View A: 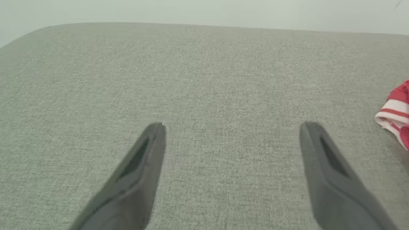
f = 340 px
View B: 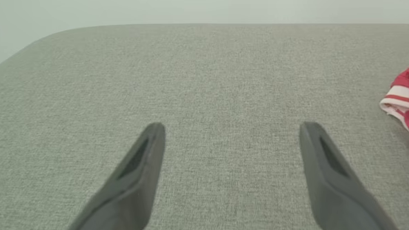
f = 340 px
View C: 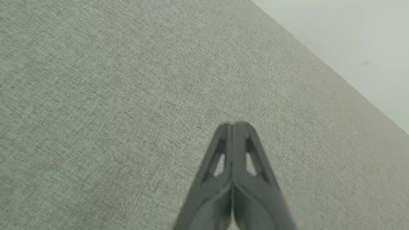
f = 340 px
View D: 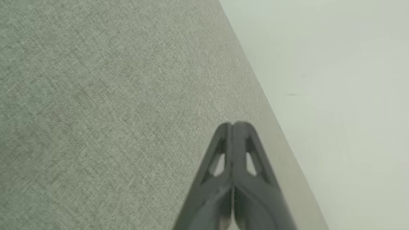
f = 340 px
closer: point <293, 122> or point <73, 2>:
point <73, 2>
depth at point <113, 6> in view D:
25.8 centimeters
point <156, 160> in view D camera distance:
24.6 centimeters
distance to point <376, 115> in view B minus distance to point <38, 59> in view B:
-16.9 centimeters
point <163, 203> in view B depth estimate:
21.8 centimeters
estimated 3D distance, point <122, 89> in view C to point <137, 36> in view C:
5.3 centimeters
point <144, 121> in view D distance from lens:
24.8 centimeters
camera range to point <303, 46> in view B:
38.0 centimeters
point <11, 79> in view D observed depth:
16.8 centimeters
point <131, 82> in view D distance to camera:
25.0 centimeters
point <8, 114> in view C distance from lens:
16.5 centimeters
